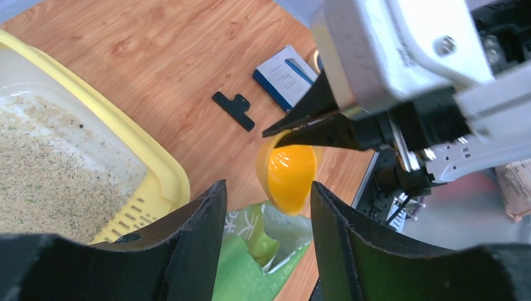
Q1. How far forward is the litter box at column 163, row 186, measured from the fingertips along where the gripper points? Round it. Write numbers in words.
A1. four inches

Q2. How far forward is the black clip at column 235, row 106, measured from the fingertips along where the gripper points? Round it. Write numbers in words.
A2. thirteen inches

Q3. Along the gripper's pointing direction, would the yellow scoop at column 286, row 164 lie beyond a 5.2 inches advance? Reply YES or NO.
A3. NO

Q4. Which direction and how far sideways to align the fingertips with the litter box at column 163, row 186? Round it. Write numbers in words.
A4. left six inches

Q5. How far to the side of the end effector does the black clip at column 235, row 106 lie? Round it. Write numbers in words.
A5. left three inches

